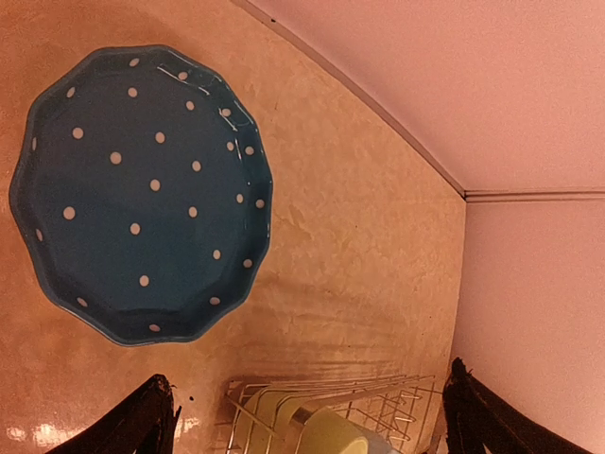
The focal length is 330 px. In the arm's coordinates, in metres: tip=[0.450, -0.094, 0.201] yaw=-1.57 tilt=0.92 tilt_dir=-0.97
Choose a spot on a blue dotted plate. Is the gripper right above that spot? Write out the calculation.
Blue dotted plate: at (142, 186)
Spot straight below the gripper: (142, 314)
Offset right in the picture: about 0.003 m
Offset up in the picture: about 0.080 m
Picture right, in the arm's axes = (cos(yaw), sin(yaw)) = (cos(-1.57), sin(-1.57)) = (0.001, -1.000)
Picture up, in the arm's axes = (-sin(yaw), cos(yaw)) = (1.000, 0.001)
Move = offset right * picture right + offset up * picture up = 0.003 * (0.001, -1.000) + 0.080 * (1.000, 0.001) = (0.080, -0.003) m
Goal = tip + move = (0.450, -0.094) + (0.080, -0.003) = (0.530, -0.097) m
Distance to move = sqrt(0.080^2 + (-0.003)^2) = 0.080 m
Lined up (within 0.02 m)? 0.080 >= 0.02, so no
